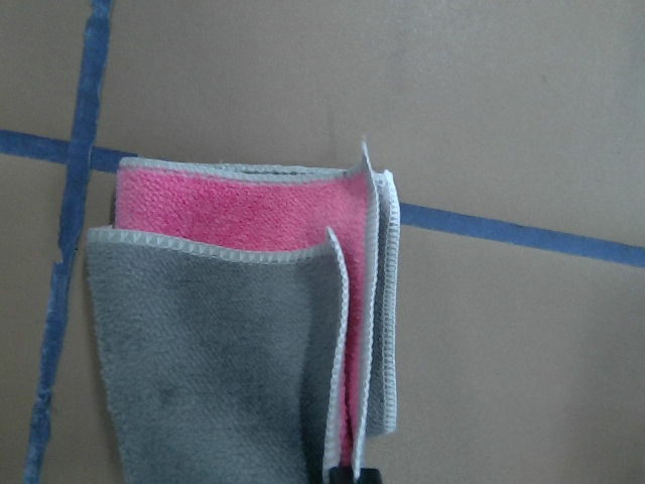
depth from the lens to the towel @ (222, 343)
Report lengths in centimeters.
~20.7 centimetres.

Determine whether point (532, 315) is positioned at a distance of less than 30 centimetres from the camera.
Yes.

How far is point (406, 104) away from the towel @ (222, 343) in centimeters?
~13.8 centimetres.

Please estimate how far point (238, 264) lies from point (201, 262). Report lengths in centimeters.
~1.6 centimetres.

